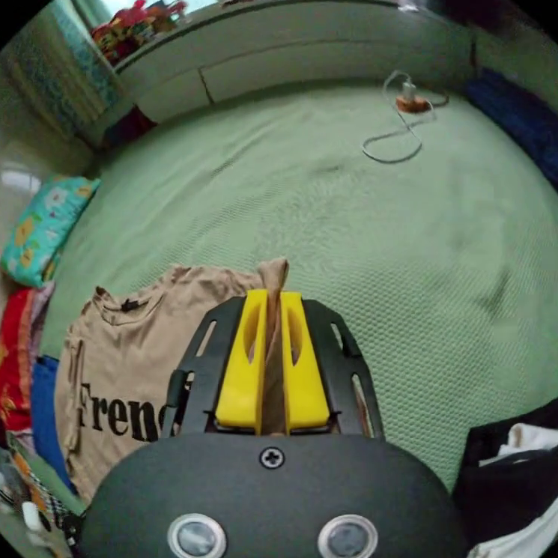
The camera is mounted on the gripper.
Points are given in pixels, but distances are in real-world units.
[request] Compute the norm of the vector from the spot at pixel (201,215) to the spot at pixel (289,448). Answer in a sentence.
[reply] A string stretched from the spot at pixel (201,215) to the spot at pixel (289,448) would measure 44.6 cm.
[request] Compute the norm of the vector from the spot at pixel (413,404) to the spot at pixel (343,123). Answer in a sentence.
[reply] A string stretched from the spot at pixel (413,404) to the spot at pixel (343,123) would measure 65.2 cm.
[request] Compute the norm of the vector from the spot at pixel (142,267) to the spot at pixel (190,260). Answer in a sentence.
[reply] A string stretched from the spot at pixel (142,267) to the spot at pixel (190,260) would measure 12.4 cm.
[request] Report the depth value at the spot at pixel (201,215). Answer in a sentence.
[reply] Along the camera's viewing axis, the spot at pixel (201,215) is 41.5 cm out.
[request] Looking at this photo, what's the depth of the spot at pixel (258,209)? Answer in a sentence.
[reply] The spot at pixel (258,209) is at a depth of 38.8 cm.
